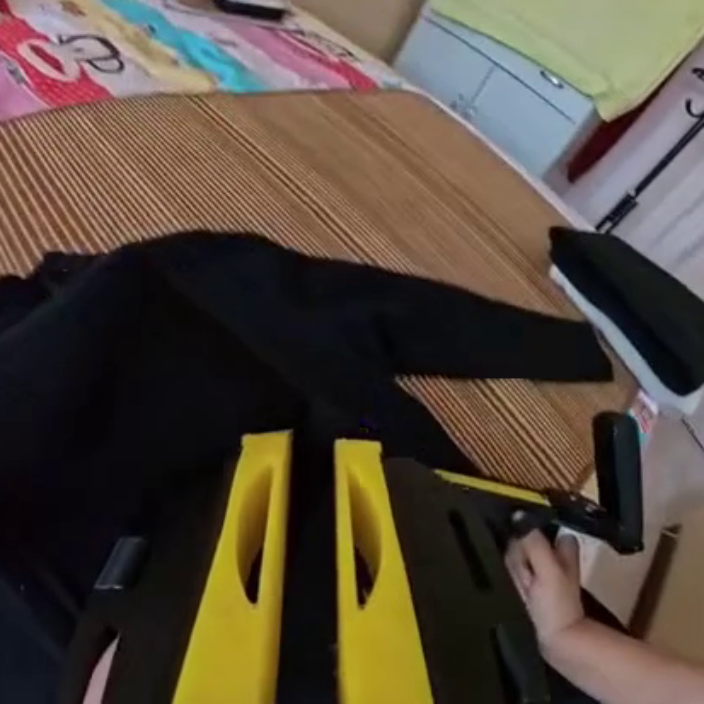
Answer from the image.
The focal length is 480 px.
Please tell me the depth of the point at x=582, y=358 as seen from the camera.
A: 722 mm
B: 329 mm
A
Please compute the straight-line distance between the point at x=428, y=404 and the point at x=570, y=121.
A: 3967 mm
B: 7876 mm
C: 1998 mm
C
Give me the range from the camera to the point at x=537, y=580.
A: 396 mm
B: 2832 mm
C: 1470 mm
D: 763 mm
A
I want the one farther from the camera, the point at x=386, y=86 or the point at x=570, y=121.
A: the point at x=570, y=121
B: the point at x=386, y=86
A
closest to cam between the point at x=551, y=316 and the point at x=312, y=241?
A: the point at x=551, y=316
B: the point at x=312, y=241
B
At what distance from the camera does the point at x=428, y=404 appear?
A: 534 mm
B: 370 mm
A
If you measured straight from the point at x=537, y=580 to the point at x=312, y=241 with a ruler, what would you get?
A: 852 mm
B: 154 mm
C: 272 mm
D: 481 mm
D
